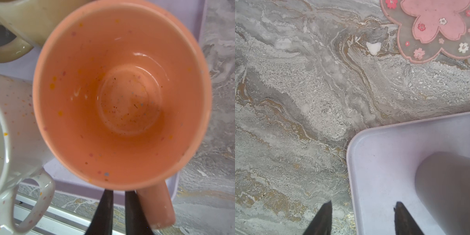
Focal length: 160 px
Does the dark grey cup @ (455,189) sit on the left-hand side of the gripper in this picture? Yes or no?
No.
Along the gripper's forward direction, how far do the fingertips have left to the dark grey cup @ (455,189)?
2.9 cm.
